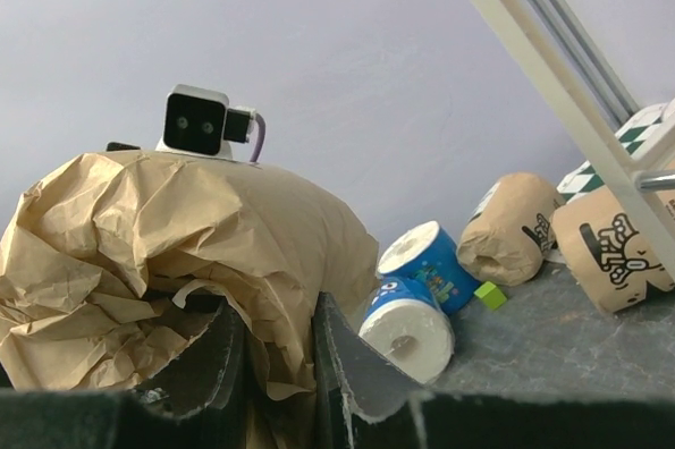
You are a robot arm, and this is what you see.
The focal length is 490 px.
Would the tan paper-wrapped roll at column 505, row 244 appear on the left or right if this photo were shown mirrored?
Left
With 12 o'clock as straight ahead, which is closer to the direction of the tan paper-wrapped roll for a viewer at the camera looking where it looks: 9 o'clock or 3 o'clock?
3 o'clock
